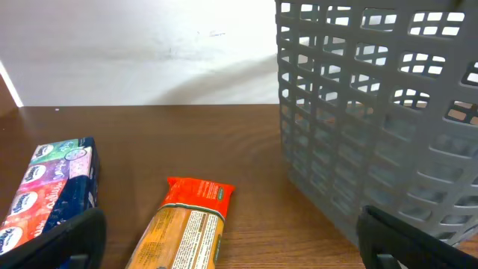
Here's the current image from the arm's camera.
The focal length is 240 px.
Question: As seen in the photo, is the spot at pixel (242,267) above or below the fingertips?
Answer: Below.

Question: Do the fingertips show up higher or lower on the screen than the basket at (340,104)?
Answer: Lower.

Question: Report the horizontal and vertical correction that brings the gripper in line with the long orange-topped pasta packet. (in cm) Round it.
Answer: Left by 6 centimeters / down by 13 centimeters.

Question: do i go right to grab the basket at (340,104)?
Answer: Yes.

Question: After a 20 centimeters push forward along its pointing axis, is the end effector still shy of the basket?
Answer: No.

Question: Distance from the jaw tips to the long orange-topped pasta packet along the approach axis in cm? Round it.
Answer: 10 centimeters.

